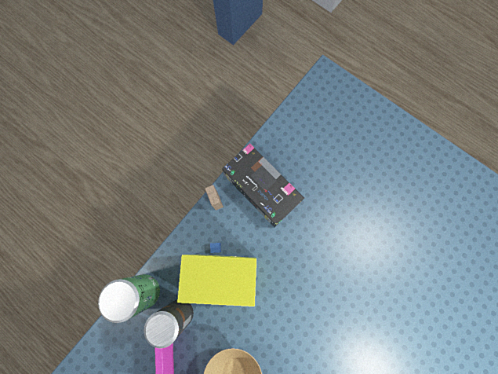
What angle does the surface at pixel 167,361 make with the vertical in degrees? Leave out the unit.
0
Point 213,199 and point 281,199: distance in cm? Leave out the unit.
12.8
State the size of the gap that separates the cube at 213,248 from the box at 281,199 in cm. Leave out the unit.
10.1
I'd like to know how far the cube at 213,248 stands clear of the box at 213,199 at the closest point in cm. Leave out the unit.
6.7
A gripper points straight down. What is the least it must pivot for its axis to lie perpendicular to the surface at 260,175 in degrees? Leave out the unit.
0
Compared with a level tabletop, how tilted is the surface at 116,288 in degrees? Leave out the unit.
0
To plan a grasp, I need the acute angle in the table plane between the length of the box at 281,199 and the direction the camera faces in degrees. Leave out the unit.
41
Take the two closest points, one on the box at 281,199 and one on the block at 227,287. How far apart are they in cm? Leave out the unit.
7.1
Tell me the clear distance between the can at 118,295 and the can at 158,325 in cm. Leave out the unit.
2.5
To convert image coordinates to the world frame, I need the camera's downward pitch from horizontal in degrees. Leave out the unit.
78
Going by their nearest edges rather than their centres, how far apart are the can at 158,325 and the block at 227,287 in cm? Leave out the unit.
1.1
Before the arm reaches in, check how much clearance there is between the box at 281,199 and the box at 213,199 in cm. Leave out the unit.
3.5
